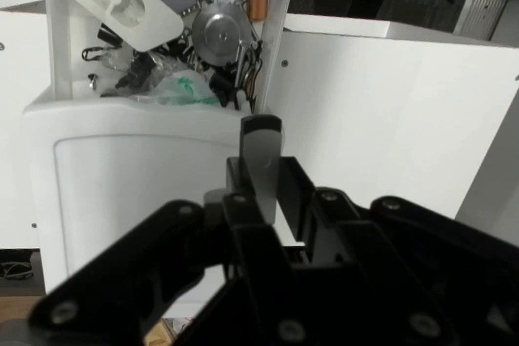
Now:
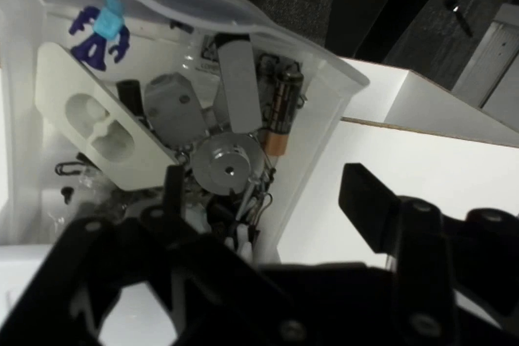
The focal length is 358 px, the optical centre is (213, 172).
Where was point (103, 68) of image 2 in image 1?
out of view
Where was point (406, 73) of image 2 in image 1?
[389, 22]
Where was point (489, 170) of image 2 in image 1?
[467, 72]
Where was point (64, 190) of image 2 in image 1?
[90, 75]
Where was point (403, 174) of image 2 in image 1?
[388, 84]
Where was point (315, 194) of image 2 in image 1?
[311, 112]
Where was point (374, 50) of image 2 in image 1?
hidden
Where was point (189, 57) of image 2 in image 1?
out of view
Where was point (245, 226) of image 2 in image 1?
[243, 92]
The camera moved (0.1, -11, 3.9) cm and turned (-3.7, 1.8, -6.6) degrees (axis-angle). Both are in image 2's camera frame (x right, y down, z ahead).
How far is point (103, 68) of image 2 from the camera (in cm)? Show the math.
In image 1: out of view, so can't triangulate
Estimated depth ~ 17.9 cm
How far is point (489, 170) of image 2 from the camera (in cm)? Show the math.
In image 1: (467, 72)
Lens distortion: small
Without the rotation = (467, 72) rotated by (3.7, -1.8, 6.6) degrees = (466, 79)
Disparity in y = 79 - 170 = -91 px
Pixels from centre = 79 - 172 = -93 px
Depth = (focal length * move down - pixels from centre * move ahead) / disparity = (358 * (-11) - (-93) * 3.9) / (-91) = (-3938 - (-362.7)) / (-91) = -3575.3 / (-91) = 39.3 cm
